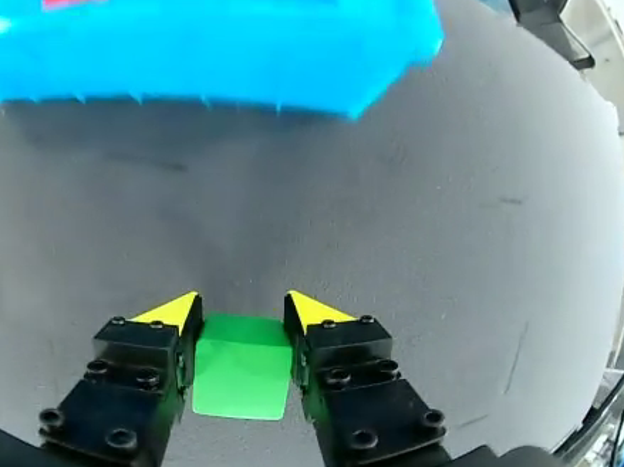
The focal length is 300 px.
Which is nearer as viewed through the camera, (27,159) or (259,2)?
(259,2)

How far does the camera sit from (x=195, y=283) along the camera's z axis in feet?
0.398

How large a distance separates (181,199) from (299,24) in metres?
0.086

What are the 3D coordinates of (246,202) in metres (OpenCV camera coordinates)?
(-0.028, -0.013, 0.126)

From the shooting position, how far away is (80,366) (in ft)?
0.348

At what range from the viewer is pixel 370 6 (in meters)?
0.096

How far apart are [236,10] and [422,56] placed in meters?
0.058

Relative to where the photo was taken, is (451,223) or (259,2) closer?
(259,2)

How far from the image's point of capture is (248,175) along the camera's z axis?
0.415 feet

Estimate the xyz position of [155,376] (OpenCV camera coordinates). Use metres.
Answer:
(-0.036, 0.038, 0.062)

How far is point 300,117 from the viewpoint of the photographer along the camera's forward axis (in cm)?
13.2

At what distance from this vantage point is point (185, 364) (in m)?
0.079

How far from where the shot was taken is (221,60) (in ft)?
0.285

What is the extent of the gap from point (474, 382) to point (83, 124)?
0.881 ft

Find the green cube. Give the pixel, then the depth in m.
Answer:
(242, 379), 0.091 m

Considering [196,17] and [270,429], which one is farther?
[270,429]

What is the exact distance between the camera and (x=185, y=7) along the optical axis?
56mm

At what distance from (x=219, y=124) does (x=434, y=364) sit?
0.169 m
